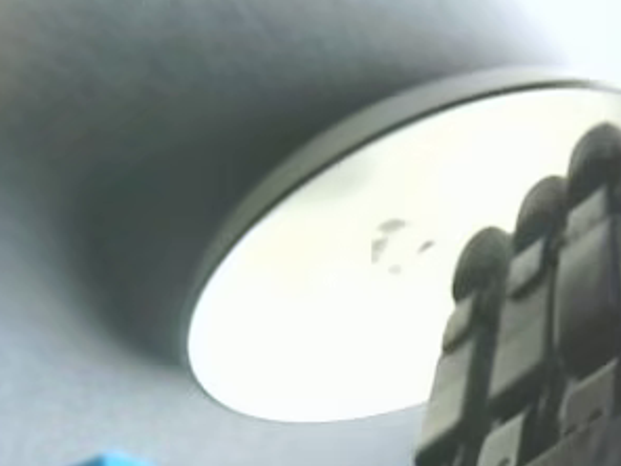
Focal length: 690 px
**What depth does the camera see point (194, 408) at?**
I'd say 0.312 meters.

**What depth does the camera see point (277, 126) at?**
I'd say 0.199 meters.

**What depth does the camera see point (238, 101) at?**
I'd say 0.189 meters.

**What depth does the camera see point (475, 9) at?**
I'd say 0.186 meters.

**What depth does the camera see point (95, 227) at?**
I'd say 0.210 meters.

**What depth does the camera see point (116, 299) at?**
I'd say 0.238 meters.

